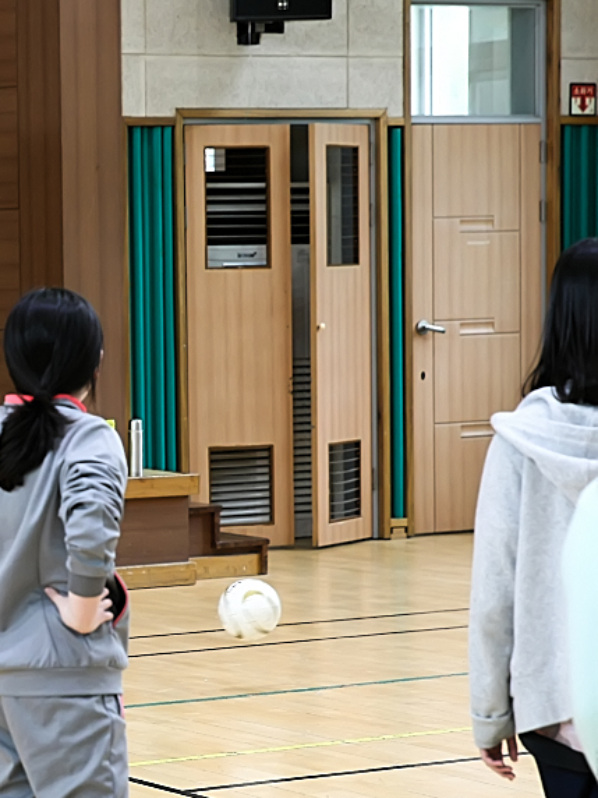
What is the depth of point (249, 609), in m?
11.19
